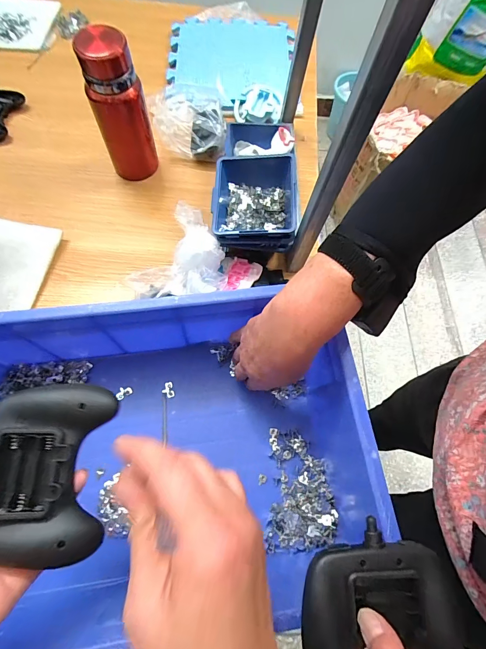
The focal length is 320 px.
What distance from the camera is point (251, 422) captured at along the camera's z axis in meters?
0.46

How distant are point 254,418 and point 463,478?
0.821 feet

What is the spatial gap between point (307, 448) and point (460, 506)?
0.606ft

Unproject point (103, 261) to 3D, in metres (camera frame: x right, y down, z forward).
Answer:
(-0.240, -0.108, 0.554)

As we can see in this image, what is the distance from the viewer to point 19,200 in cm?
58.7

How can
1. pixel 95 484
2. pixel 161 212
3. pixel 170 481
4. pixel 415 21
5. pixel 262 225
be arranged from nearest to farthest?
pixel 170 481
pixel 415 21
pixel 95 484
pixel 262 225
pixel 161 212

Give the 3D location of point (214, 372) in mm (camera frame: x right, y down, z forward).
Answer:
(-43, 73, 488)

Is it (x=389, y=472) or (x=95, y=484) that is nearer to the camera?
(x=95, y=484)

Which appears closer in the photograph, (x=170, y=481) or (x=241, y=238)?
(x=170, y=481)

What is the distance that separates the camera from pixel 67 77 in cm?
68.3

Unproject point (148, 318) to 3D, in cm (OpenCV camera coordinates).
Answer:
(-10.9, -0.7, 37.4)

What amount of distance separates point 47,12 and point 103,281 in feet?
2.48

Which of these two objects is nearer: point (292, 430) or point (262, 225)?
point (292, 430)

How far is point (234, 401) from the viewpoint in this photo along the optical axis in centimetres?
47.4

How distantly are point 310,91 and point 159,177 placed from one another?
1.476ft

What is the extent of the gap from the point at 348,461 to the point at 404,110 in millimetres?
1620

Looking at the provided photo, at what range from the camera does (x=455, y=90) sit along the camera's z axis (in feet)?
4.51

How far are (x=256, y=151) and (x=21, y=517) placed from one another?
0.65m

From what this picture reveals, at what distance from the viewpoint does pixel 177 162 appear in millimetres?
639

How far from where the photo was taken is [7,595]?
0.721ft

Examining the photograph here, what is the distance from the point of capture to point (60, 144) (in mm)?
642

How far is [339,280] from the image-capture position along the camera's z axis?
274 millimetres

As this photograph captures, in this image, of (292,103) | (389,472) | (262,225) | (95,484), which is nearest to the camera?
(95,484)
